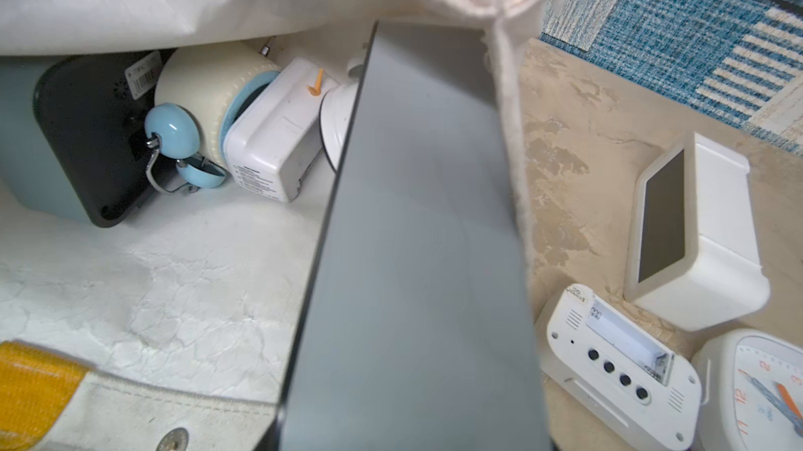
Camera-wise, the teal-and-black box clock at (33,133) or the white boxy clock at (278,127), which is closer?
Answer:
The teal-and-black box clock.
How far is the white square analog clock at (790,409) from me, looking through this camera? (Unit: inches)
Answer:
7.8 inches.
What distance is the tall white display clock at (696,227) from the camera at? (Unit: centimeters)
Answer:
22.1 centimeters.
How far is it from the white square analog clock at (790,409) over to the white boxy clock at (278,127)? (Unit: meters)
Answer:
0.349 meters.
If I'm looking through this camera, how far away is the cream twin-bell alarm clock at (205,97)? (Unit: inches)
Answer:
8.6 inches.
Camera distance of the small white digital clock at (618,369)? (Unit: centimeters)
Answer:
20.3 centimeters.
